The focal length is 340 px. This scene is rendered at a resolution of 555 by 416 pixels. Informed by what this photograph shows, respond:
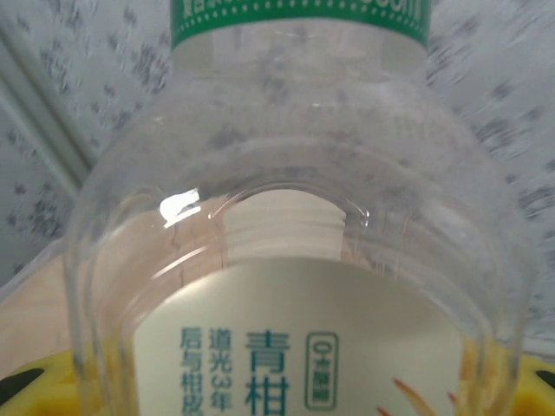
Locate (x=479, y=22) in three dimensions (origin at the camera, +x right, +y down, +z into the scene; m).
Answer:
(0.131, -0.123, 0.222)

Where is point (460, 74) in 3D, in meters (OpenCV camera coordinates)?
(0.131, -0.098, 0.248)

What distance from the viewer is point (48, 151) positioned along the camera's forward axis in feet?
1.221

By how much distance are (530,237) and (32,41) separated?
20.50 inches

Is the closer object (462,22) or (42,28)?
(462,22)

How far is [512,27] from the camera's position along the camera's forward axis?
0.722 feet

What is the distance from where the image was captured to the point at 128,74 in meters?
0.319

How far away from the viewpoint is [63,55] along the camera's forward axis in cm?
32.2

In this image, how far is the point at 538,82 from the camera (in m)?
0.239

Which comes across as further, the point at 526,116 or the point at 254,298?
the point at 526,116

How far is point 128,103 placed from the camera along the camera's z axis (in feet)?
1.128

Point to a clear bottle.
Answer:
(286, 199)

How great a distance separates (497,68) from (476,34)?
0.099 ft

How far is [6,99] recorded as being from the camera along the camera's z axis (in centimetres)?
32.9

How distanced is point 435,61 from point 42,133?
38.7 centimetres

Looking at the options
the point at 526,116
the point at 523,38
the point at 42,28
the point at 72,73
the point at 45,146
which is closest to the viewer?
the point at 523,38

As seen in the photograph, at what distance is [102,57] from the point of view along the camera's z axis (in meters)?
0.312

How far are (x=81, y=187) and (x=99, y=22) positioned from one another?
204 millimetres
